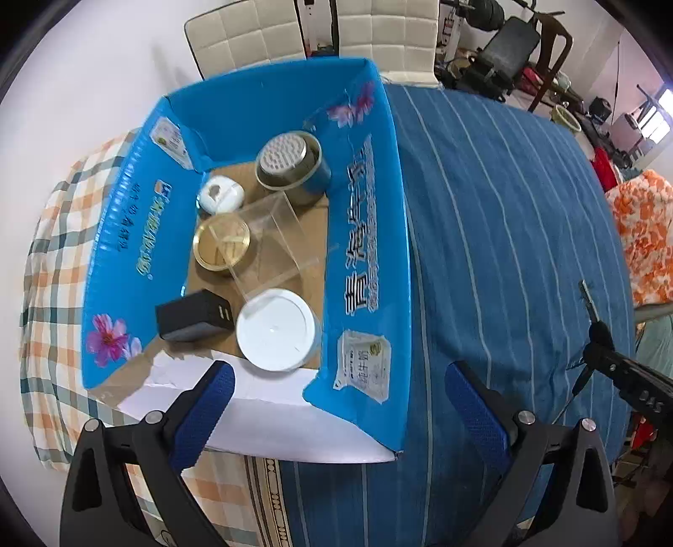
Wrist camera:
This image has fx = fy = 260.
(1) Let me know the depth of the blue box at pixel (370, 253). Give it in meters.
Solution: 0.178
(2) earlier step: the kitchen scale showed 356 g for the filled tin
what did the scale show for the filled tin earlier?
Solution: 356 g
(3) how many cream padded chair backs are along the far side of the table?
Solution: two of them
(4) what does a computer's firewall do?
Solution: filters network traffic to block unwanted connections
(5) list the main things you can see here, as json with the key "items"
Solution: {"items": ["blue cardboard box", "round white lid", "clear plastic box", "small black box", "gold-rimmed round container", "metal tin", "blue striped cloth", "checked cloth", "cream chairs", "gripper fingers"]}
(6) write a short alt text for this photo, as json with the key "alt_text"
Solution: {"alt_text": "a gripper's two fingers in front of a blue cardboard box of small containers on a table with striped and checked cloths"}
